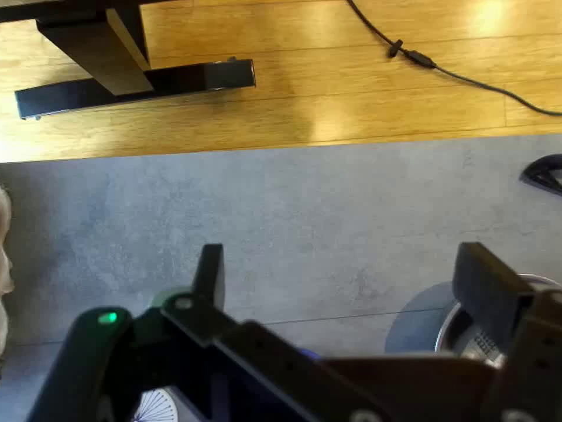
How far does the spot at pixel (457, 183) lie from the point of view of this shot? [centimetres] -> About 56.7 centimetres.
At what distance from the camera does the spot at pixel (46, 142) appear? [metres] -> About 1.333 metres.
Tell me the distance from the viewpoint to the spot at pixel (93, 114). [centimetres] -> About 134.7 centimetres.
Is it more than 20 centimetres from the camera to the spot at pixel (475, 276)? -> No.
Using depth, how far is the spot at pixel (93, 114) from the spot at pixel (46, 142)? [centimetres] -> About 17.3 centimetres.
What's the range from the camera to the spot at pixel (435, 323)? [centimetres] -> About 57.6 centimetres.
